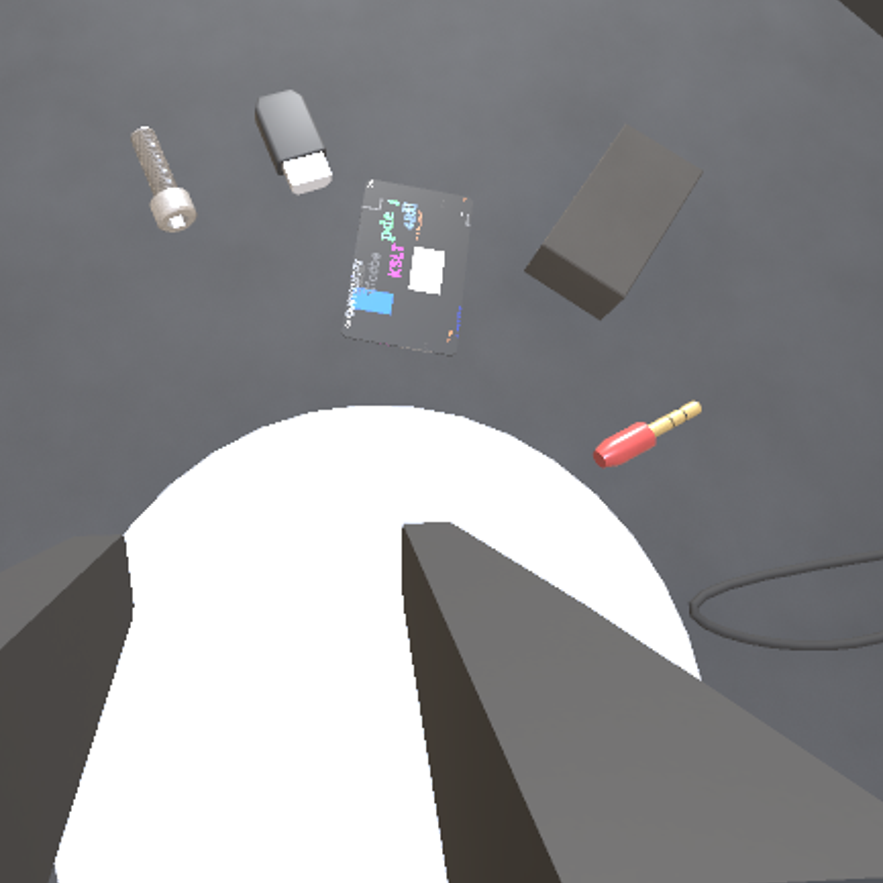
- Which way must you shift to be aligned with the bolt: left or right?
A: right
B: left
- B
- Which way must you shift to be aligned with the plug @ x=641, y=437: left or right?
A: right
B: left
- A
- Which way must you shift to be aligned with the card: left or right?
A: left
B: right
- B
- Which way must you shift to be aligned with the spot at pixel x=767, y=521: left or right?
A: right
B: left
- A
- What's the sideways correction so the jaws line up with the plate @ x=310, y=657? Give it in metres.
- 0.004 m to the right
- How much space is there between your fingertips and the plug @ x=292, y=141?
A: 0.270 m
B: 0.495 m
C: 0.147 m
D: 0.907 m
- A
